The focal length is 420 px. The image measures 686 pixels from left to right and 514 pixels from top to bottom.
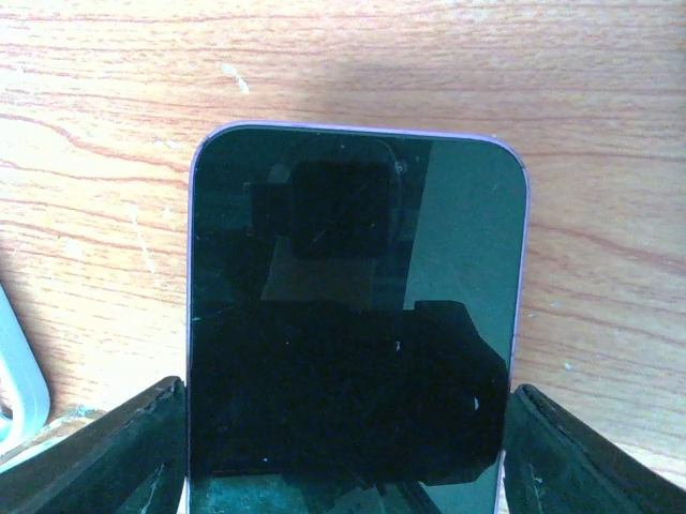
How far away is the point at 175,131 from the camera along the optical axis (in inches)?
4.90

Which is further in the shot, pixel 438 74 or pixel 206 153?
pixel 438 74

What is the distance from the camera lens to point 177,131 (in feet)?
0.408

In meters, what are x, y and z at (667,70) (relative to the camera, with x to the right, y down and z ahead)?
(0.078, -0.045, 0.100)

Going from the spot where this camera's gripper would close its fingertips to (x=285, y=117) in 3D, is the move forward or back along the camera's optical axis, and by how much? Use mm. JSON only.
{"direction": "forward", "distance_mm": 22}

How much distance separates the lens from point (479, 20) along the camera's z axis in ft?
0.350

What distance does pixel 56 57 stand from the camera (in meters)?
0.130

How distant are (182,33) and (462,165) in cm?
9.2

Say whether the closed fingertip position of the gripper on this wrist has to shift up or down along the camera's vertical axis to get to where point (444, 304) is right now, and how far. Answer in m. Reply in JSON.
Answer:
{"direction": "up", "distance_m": 0.022}

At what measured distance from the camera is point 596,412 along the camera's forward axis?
10.8cm

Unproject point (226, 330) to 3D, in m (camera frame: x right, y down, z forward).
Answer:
(-0.024, 0.016, 0.087)

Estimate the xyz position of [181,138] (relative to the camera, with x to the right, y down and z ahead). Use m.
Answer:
(-0.048, -0.035, 0.124)

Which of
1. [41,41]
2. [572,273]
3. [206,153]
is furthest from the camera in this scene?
[41,41]

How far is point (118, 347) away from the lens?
5.25 inches

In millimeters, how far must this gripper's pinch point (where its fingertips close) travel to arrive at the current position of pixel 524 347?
50

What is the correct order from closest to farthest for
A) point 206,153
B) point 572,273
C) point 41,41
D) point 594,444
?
point 594,444 → point 206,153 → point 572,273 → point 41,41

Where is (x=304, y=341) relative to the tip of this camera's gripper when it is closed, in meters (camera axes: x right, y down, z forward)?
(-0.009, -0.015, -0.008)

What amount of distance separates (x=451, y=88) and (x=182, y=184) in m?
0.081

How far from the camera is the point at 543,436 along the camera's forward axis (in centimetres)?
6.7

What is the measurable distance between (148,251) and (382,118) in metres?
0.081

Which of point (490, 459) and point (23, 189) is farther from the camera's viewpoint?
point (23, 189)

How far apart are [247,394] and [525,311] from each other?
0.240 feet

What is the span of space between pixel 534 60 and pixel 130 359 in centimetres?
14.5

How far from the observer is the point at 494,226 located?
0.088m

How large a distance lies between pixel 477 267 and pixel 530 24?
6.6 centimetres

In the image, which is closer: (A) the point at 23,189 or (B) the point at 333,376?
(B) the point at 333,376

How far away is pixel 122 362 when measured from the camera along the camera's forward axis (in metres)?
0.133
